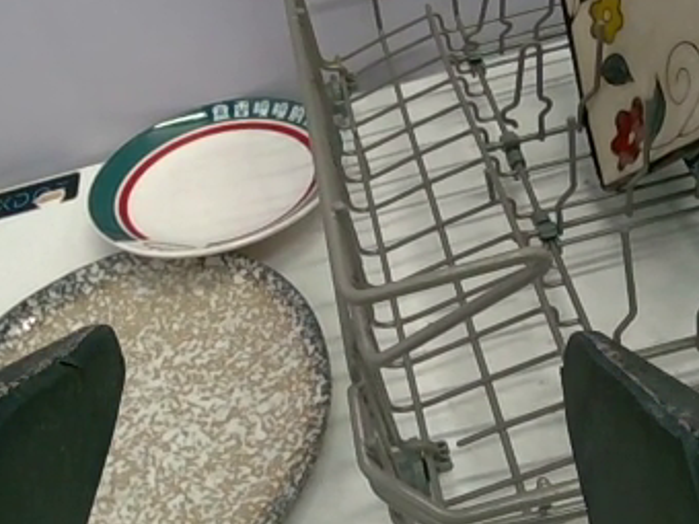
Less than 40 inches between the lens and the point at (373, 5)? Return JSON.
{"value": true}

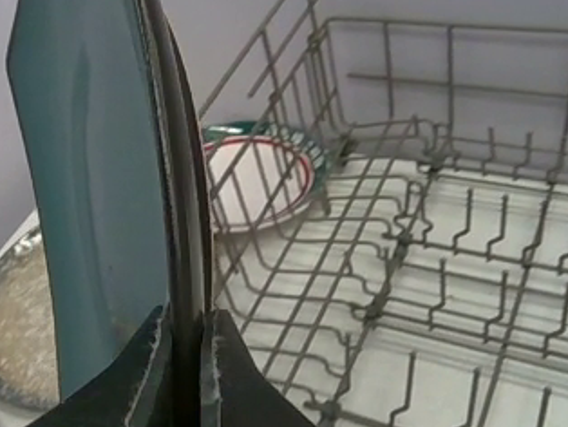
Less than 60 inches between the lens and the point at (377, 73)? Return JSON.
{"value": true}

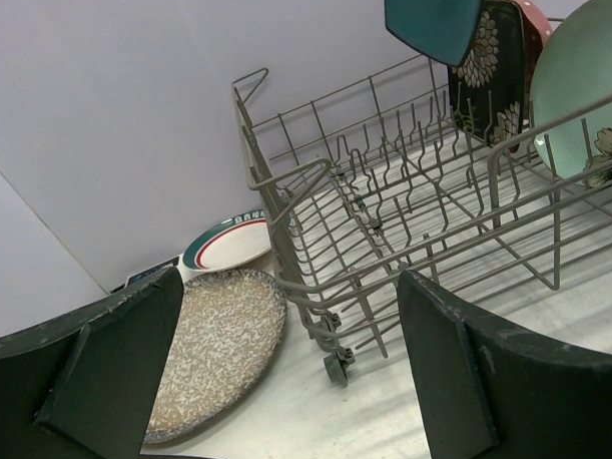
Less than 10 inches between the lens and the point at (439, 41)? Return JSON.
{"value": false}

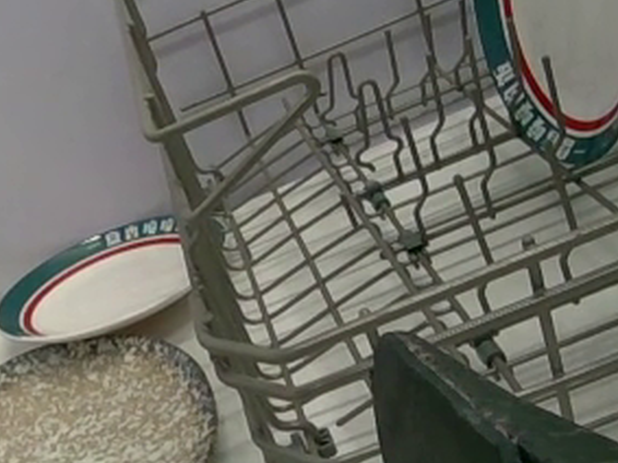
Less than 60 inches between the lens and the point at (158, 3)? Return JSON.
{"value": true}

